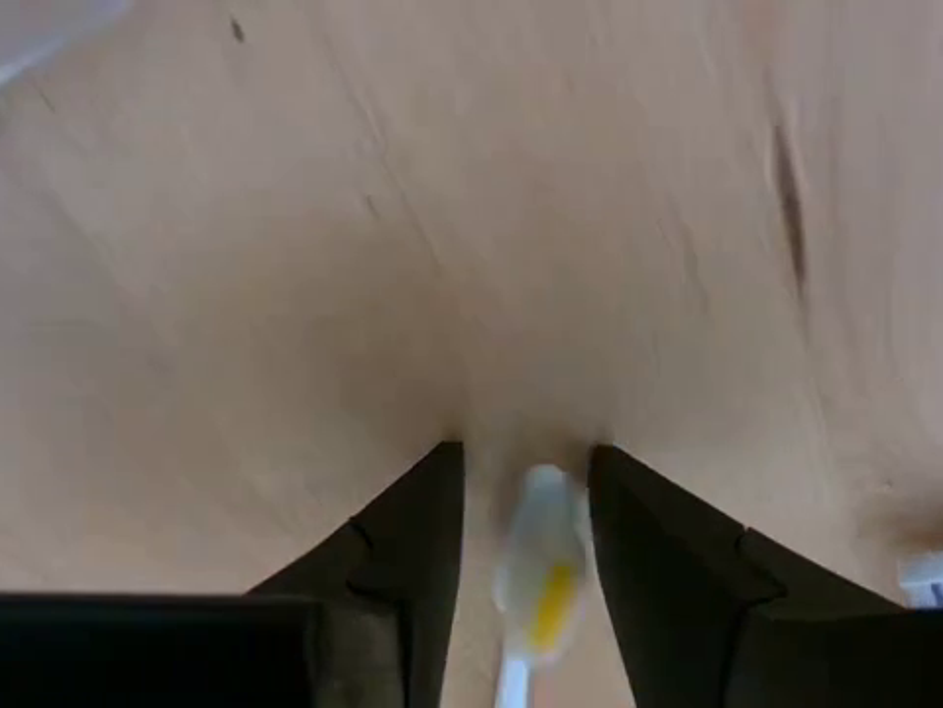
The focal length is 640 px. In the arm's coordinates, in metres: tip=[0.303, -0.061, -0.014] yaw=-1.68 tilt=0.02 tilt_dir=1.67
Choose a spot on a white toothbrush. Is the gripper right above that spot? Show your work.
White toothbrush: pixel (541, 561)
Spot straight below the gripper: (524, 471)
Offset right in the image ~ 0.003 m
Offset up in the image ~ -0.019 m
Image right, in the arm's axes = (cos(yaw), sin(yaw)) = (cos(-1.68), sin(-1.68)) = (-0.109, -0.994)
Image up, in the arm's axes = (-sin(yaw), cos(yaw)) = (0.994, -0.109)
Move = offset right * image right + offset up * image up = 0.003 * (-0.109, -0.994) + (-0.019) * (0.994, -0.109) = (-0.019, -0.001) m
Goal = tip + move = (0.303, -0.061) + (-0.019, -0.001) = (0.284, -0.062) m
Distance to move = sqrt((-0.019)**2 + (-0.001)**2) = 0.019 m
Lined up (within 0.02 m)? 0.019 < 0.02, so yes
